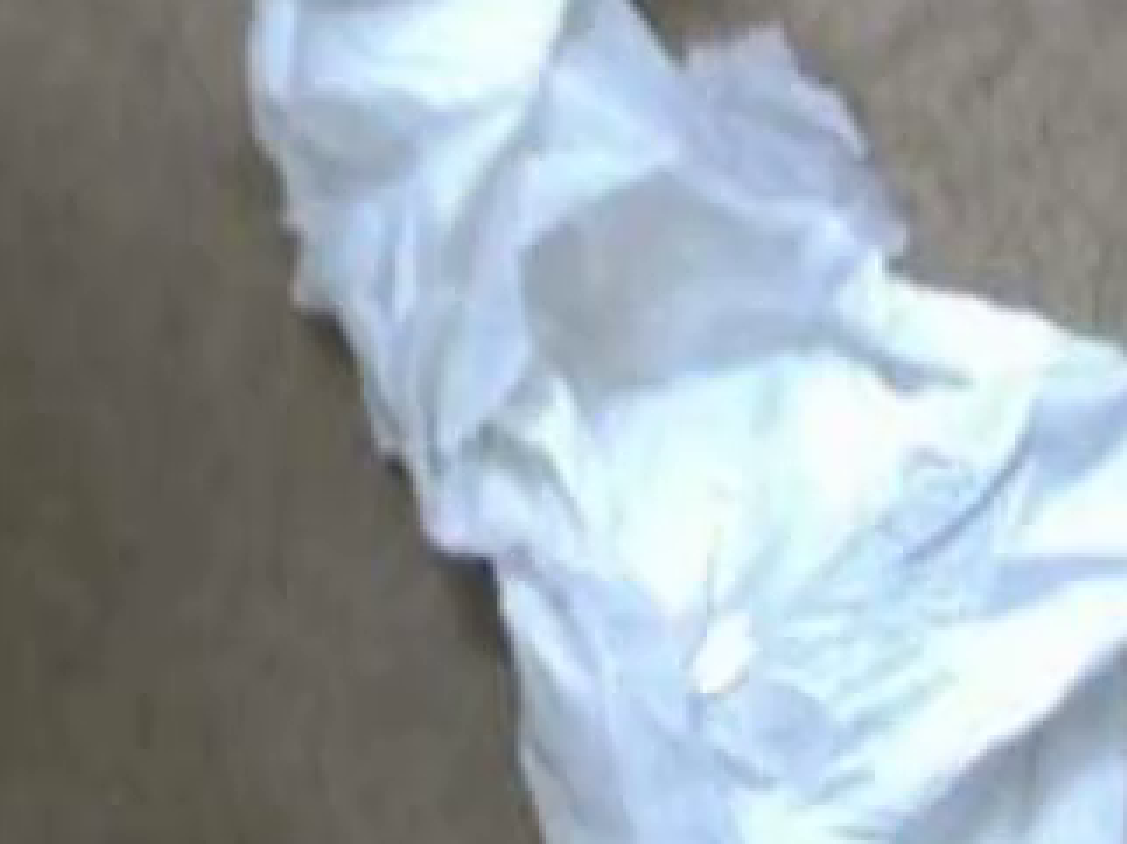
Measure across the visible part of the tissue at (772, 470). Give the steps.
Physical size ≈ 7.0 cm
Edges: (495, 576), (1110, 342)
Size in the image = √((1110 - 495)² + (576 - 342)²) = 658 px
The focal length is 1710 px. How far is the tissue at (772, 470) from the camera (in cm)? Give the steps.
Depth = focal length · physical size / size in the image = 1710 · 7.0 / 658 = 18.2 cm
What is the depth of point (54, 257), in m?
0.220
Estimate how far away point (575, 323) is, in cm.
19.9
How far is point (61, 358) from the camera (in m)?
0.216
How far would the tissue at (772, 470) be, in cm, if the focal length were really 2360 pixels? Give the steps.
Depth = focal length · physical size / size in the image = 2360 · 7.0 / 658 = 25.1 cm
